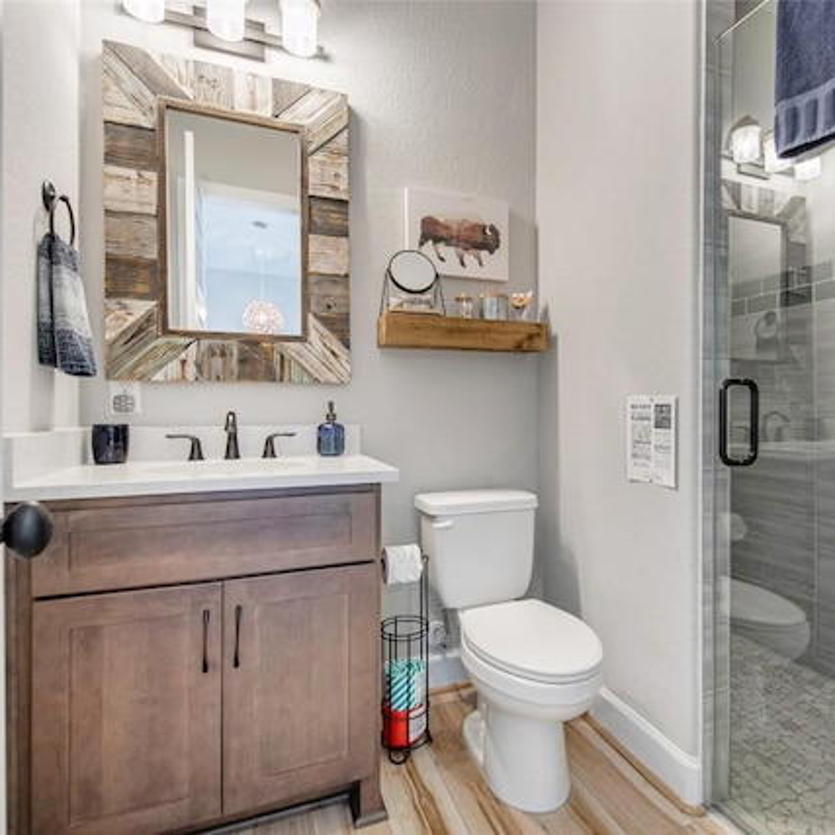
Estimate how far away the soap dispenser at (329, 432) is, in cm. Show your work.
Opposite edges: (330, 401), (330, 457)
Real size ≈ 19.8 cm
Size in pixels = 457 - 401 = 56 px
Focal length ≈ 540 px
Depth = focal length · real size / size in pixels = 540 · 19.8 / 56 = 190.9 cm
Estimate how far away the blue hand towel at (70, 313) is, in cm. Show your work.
Opposite edges: (48, 232), (71, 376)
Real size ≈ 37.3 cm
Size in pixels = √((71 - 48)² + (376 - 232)²) = 146 px
Depth = focal length · real size / size in pixels = 540 · 37.3 / 146 = 138.0 cm
